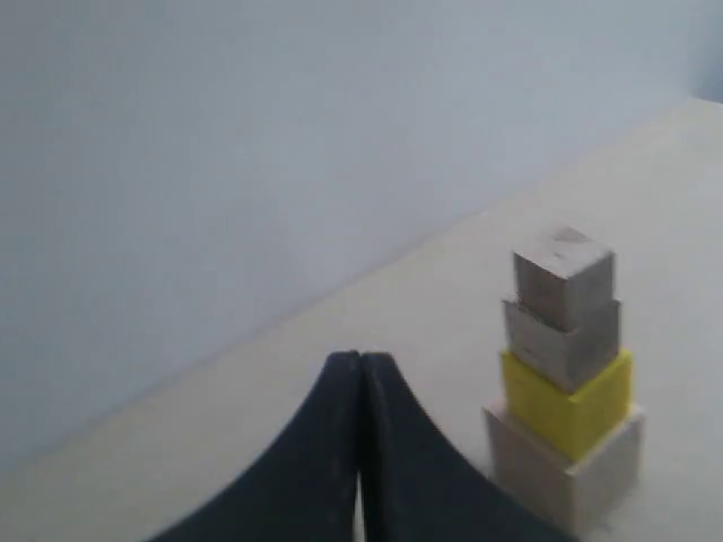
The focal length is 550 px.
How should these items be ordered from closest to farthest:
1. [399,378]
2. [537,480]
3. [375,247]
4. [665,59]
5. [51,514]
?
[399,378] < [537,480] < [51,514] < [375,247] < [665,59]

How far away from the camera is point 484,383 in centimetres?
53.9

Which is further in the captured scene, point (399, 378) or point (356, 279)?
point (356, 279)

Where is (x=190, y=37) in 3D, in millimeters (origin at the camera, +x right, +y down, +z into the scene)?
(-141, -174, 469)

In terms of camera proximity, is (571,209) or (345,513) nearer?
(345,513)

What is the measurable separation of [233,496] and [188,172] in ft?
1.60

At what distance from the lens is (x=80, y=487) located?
1.731 ft

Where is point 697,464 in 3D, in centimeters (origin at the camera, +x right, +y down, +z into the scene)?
(26.4, 17.1, 43.8)

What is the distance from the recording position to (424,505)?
0.215 feet

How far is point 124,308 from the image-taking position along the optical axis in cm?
55.4

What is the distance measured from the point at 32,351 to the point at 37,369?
0.075 feet

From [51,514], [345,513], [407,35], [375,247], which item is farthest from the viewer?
[375,247]

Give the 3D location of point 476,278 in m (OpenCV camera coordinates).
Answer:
(0.140, 0.039, 0.666)

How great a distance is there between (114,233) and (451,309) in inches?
14.09

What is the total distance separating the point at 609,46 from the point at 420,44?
1.114 ft

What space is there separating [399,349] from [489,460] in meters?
0.16

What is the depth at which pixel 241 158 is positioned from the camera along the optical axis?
0.55m

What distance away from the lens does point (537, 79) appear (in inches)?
28.83

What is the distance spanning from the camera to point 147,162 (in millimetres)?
498

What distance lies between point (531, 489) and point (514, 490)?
2.8 centimetres

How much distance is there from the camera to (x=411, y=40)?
595 mm

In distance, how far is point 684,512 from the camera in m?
0.41

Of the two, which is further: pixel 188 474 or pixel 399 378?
pixel 188 474
